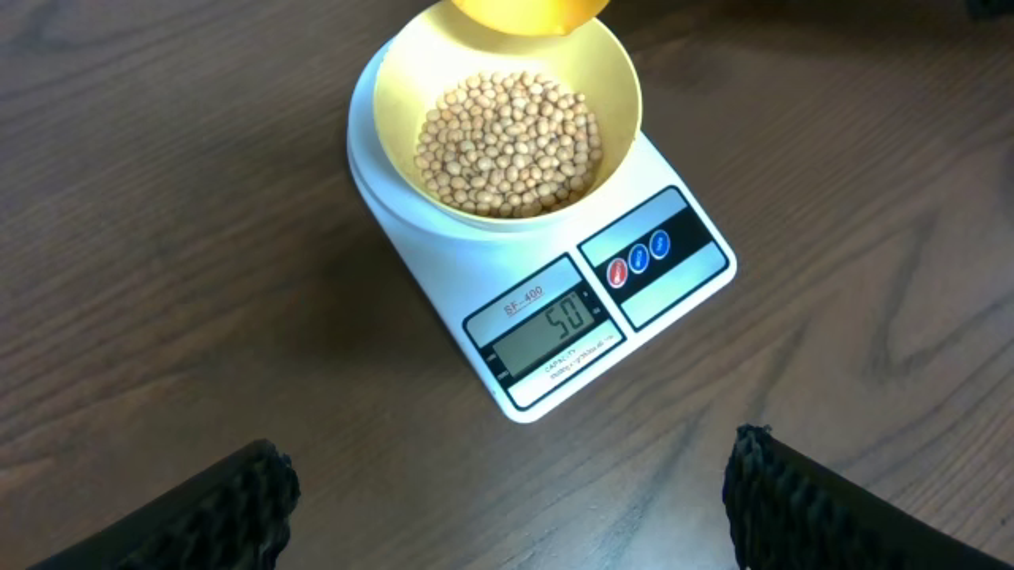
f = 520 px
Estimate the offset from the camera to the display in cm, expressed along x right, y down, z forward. (2.0, 2.3, 26.7)
